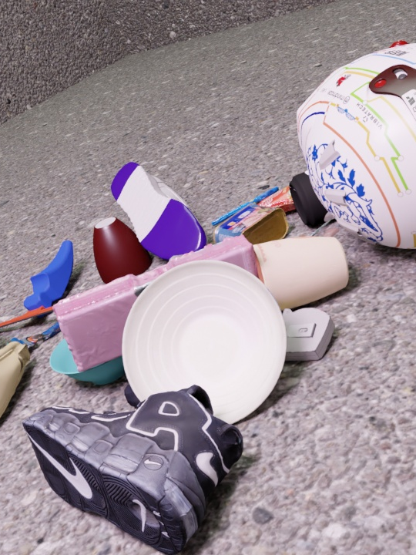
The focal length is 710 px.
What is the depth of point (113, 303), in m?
0.782
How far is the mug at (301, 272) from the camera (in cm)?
86.7
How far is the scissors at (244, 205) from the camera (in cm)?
117.5
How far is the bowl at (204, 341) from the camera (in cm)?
75.5
